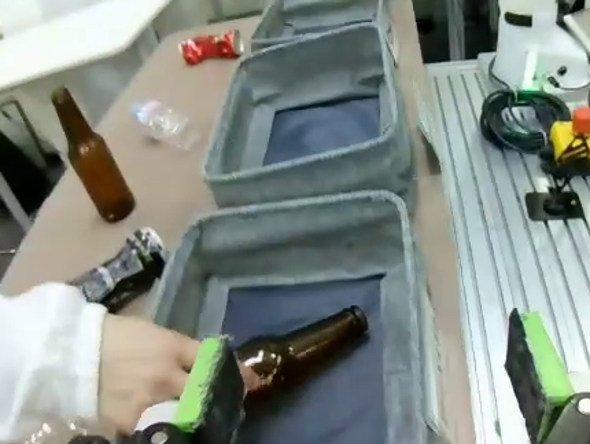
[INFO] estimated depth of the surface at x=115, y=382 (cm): 30.8
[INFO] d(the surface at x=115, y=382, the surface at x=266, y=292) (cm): 21.7
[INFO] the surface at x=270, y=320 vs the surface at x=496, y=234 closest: surface at x=270, y=320
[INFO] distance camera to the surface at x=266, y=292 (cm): 50.1
